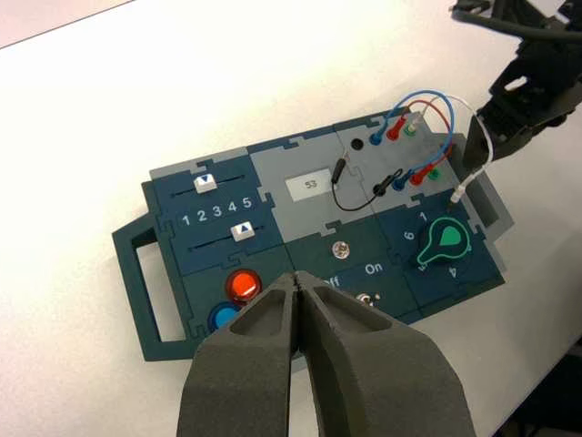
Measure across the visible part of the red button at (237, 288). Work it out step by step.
Real size ~ 3.2 cm
Endpoints: (228, 296), (256, 274)
Size in pixels = sqrt((256 - 228)**2 + (296 - 274)**2) = 36 px
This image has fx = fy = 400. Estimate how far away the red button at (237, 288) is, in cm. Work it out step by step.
Depth = focal length * real size / size in pixels = 400 * 3.2 / 36 = 35.6 cm
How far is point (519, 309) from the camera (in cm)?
48.0
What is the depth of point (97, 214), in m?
0.446
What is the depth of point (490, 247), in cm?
40.5
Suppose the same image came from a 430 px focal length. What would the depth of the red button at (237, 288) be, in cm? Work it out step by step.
Depth = focal length * real size / size in pixels = 430 * 3.2 / 36 = 38.2 cm
